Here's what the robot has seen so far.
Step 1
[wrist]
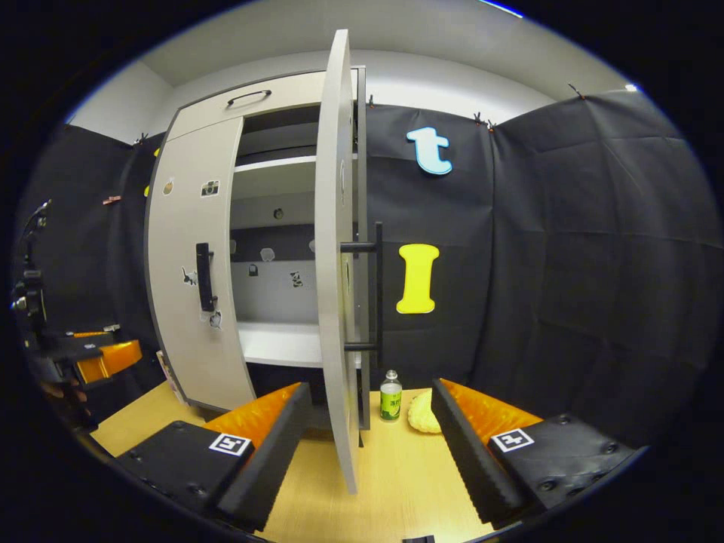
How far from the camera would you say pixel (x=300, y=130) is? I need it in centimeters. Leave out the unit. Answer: 53.9
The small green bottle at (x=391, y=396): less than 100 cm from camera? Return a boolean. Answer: true
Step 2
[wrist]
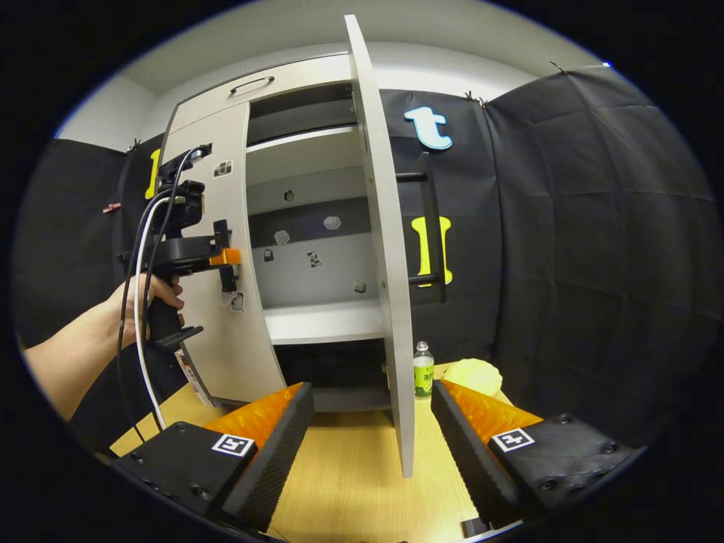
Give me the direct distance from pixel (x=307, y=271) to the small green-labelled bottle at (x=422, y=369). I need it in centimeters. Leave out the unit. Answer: 46.8
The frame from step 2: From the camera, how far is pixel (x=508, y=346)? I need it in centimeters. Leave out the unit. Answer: 90.6
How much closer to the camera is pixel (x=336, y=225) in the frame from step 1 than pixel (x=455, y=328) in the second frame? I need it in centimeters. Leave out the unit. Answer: 78.8
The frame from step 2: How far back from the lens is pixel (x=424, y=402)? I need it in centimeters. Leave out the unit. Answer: 60.8
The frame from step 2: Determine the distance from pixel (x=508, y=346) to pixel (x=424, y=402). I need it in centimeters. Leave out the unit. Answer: 57.3
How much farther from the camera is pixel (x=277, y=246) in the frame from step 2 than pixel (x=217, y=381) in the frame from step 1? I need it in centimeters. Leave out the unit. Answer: 27.0
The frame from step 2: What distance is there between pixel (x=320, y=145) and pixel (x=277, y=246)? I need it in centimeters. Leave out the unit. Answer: 37.1
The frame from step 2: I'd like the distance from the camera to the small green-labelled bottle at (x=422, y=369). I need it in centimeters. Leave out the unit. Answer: 60.6
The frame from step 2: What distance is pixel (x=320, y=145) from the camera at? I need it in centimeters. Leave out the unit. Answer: 46.4
